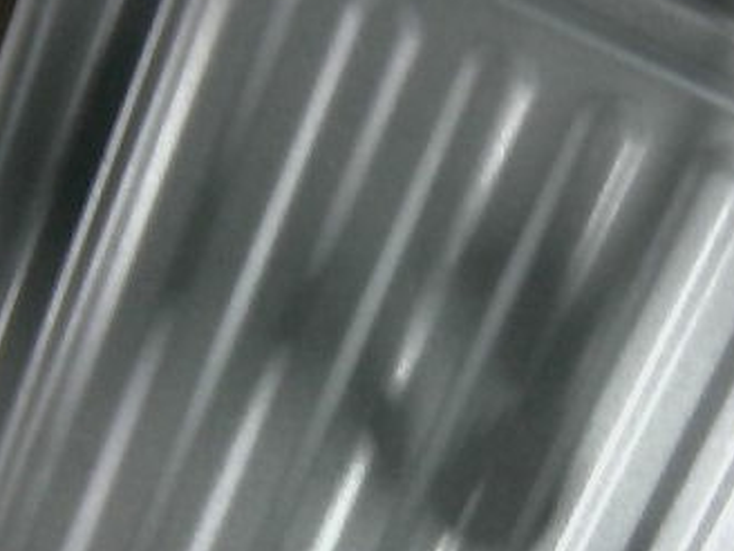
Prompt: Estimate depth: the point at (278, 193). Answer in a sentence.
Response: It's roughly 18 cm from the lens.

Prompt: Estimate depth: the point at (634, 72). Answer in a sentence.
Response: It's roughly 17 cm from the lens.

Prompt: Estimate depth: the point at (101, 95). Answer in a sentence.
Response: It's roughly 18 cm from the lens.

